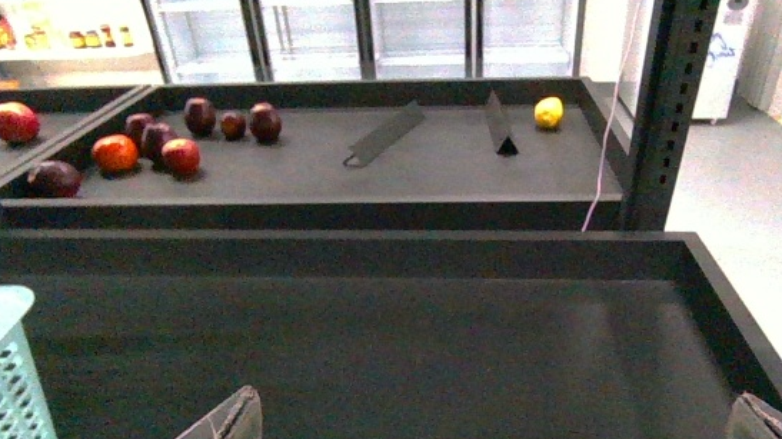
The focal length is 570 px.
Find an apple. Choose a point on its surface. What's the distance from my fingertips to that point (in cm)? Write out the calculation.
Where the fingertips would meet: pixel (492, 412), depth: about 10.0 cm
Apple: pixel (13, 120), depth: about 136.8 cm
Ahead = object depth - fingertip depth = 136.8 - 10.0 = 126.8 cm
Right of the fingertips: about -106.2 cm
Down from the fingertips: about -41.9 cm
Total distance = sqrt(ahead^2 + right^2 + down^2) = sqrt(126.8^2 + (-106.2)^2 + (-41.9)^2) = 170.6 cm
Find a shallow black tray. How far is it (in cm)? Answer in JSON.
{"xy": [458, 381], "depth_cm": 67.2}
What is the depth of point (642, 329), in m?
0.75
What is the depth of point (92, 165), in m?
1.25
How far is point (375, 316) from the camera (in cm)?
77.7
